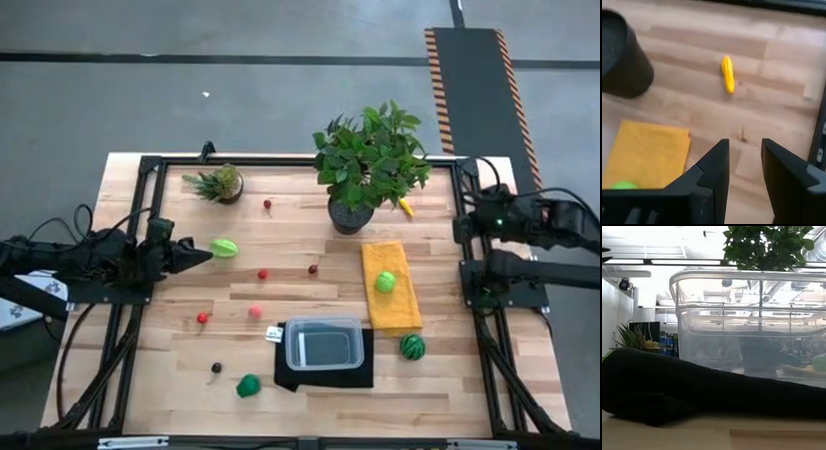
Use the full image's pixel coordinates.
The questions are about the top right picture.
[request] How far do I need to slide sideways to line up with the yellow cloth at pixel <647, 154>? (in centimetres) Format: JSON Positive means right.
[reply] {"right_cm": -13.5}
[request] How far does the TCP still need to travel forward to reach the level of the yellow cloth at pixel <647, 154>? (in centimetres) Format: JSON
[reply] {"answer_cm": 16.6}
